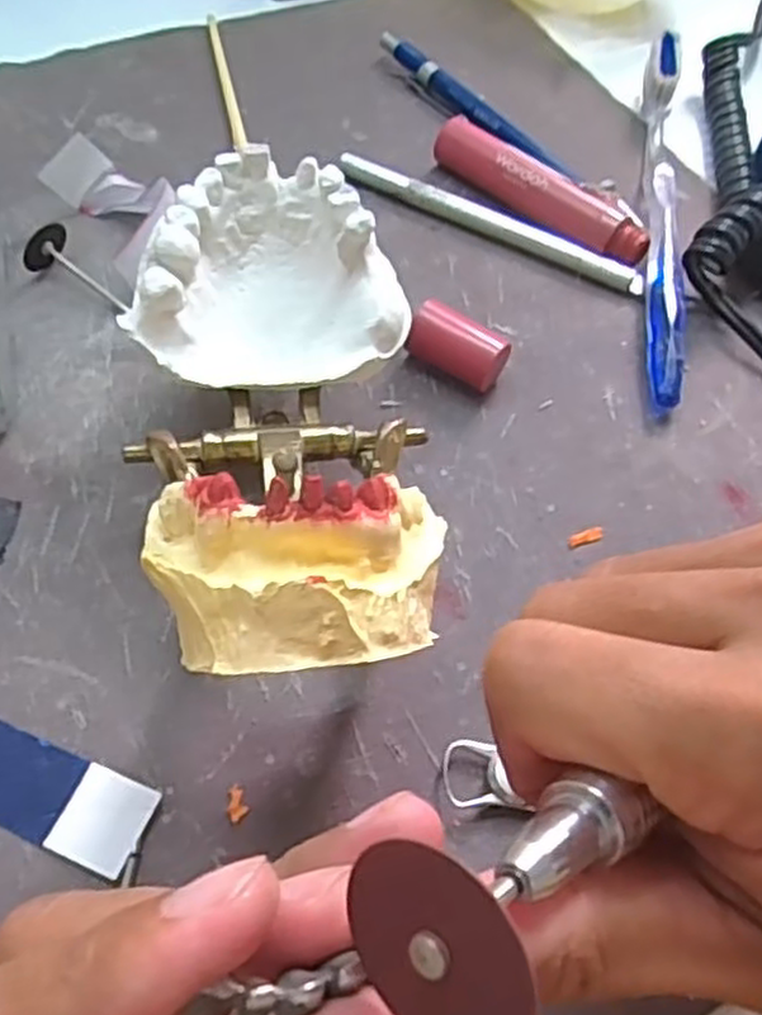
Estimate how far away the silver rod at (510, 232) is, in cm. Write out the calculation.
Opposite edges: (339, 161), (643, 287)
Actual size parallel to the image plane: about 11.8 cm
Size in pixels = sqrt((643 - 339)^2 + (287 - 161)^2) = 329 px
Focal length: about 870 px
Depth = focal length * actual size / size in pixels = 870 * 11.8 / 329 = 31.2 cm
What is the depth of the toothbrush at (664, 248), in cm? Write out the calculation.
Opposite edges: (661, 34), (666, 417)
Actual size parallel to the image plane: about 13.8 cm
Size in pixels = sqrt((666 - 661)^2 + (417 - 34)^2) = 383 px
Depth = focal length * actual size / size in pixels = 870 * 13.8 / 383 = 31.3 cm
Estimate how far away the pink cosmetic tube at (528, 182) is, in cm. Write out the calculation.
Opposite edges: (437, 134), (643, 257)
Actual size parallel to the image plane: about 8.7 cm
Size in pixels = sqrt((643 - 437)^2 + (257 - 134)^2) = 240 px
Depth = focal length * actual size / size in pixels = 870 * 8.7 / 240 = 31.5 cm
